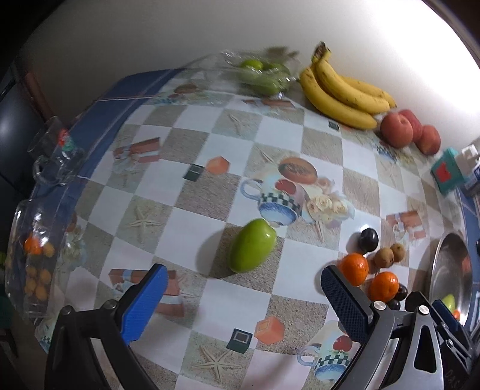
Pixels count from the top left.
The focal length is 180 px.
[request] For someone standing across from the camera and looking straight back at it, is the green fruit at x=250, y=248 to the right or left of the orange at x=354, y=265?
[reply] Right.
[request] A person stands across from the camera looking straight at it. To that person, is the orange at x=354, y=265 on the left or right side of the green fruit at x=250, y=248?
[reply] Left.
